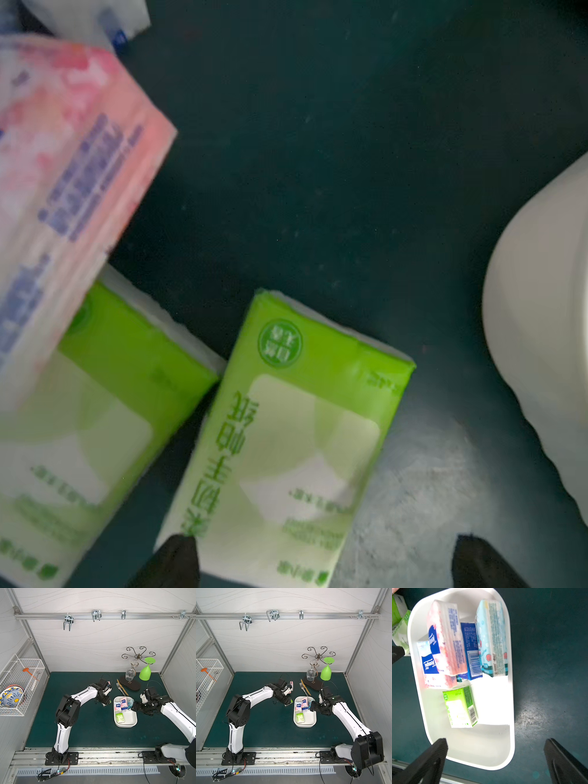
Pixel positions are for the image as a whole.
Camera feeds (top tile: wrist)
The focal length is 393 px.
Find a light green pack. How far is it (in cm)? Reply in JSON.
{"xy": [293, 447], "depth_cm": 11.1}
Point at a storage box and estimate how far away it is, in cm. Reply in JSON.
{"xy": [556, 374], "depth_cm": 8.8}
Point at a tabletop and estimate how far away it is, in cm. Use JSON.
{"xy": [319, 153], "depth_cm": 12.9}
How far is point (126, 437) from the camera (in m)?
0.104
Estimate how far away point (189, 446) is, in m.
0.132
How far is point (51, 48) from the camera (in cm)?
8.3
